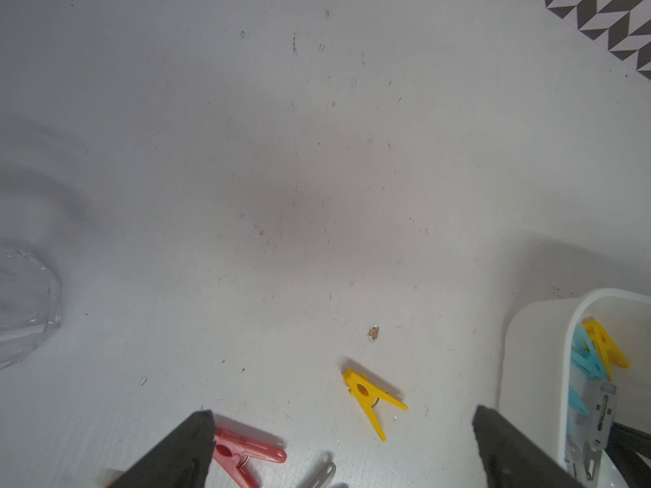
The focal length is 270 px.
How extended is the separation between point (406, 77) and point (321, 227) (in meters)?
0.165

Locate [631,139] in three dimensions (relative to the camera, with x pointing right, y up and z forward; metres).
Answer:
(0.374, 0.120, 0.350)

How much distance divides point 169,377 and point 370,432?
0.506 feet

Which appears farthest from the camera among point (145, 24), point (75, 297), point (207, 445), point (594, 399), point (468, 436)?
point (594, 399)

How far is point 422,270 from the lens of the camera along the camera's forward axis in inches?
9.59

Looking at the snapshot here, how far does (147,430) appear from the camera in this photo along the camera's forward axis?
173mm

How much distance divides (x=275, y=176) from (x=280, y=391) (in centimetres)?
15.4

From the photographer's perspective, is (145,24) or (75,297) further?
(145,24)

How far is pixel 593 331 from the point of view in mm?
277

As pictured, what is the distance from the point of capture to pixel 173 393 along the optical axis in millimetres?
180

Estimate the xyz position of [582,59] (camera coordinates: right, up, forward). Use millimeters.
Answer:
(310, 209, 345)

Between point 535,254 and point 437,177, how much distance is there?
0.415 feet

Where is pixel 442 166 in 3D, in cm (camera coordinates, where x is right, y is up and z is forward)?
(11.1, 6.9, 26.6)

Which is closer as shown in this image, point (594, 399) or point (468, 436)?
point (468, 436)

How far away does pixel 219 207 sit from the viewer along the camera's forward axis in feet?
0.670

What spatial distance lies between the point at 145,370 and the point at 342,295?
0.147 metres

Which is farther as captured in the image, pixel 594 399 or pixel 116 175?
pixel 594 399

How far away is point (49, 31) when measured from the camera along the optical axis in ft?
0.620

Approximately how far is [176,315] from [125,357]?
3.9 centimetres

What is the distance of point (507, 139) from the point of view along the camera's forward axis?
29.3cm

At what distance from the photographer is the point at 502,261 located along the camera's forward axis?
0.269 m

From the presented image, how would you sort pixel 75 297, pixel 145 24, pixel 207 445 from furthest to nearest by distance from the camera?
1. pixel 145 24
2. pixel 75 297
3. pixel 207 445

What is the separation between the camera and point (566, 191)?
0.306 metres
